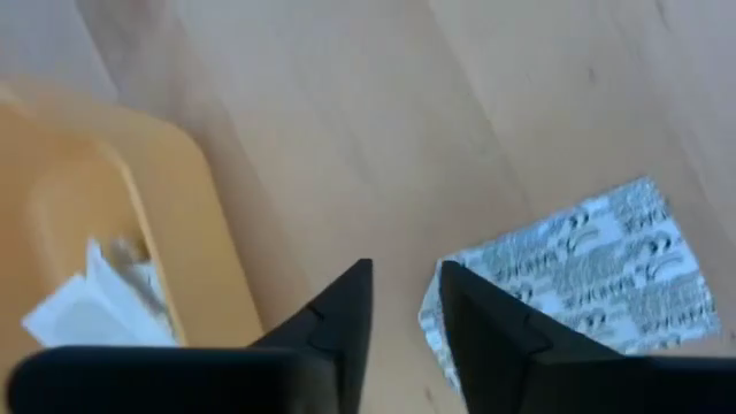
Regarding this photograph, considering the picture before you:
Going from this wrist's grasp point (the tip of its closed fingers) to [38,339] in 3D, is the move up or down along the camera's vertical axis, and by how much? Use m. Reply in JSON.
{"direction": "down", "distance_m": 0.043}

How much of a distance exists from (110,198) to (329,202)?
4.44 inches

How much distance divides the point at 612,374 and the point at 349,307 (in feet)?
0.15

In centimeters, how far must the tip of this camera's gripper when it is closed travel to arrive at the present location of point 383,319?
5.0

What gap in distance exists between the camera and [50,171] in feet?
0.58

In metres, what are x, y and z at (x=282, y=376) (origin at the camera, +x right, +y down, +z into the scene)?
(-0.008, 0.016, 0.035)

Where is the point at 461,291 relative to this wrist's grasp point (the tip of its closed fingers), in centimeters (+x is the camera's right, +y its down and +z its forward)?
(1.1, 0.0, -2.4)

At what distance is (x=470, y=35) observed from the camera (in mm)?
129

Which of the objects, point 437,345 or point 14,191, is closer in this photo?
point 437,345

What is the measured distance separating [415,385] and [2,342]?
0.18 meters

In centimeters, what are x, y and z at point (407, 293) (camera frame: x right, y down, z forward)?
(1.4, 3.3, 14.7)

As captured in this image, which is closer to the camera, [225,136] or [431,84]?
[431,84]

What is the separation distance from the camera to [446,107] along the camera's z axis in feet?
0.44

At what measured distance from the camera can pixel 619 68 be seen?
0.385 ft

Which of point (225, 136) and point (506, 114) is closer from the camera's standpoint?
point (506, 114)

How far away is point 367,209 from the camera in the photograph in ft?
0.49

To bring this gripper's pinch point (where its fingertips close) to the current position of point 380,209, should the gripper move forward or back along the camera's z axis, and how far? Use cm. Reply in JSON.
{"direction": "forward", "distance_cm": 3.7}

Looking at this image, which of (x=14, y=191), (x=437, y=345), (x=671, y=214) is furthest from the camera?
(x=14, y=191)

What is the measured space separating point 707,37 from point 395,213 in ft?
0.36

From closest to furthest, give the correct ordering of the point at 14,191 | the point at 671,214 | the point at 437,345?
1. the point at 671,214
2. the point at 437,345
3. the point at 14,191

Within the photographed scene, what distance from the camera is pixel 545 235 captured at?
12.9 cm

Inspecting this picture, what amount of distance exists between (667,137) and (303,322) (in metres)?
0.12

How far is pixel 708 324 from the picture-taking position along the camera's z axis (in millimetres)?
118

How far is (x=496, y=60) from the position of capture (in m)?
0.13

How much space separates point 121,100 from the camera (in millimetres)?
177

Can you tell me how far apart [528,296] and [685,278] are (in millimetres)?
48

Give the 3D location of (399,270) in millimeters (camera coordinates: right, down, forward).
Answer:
(11, 24, 147)
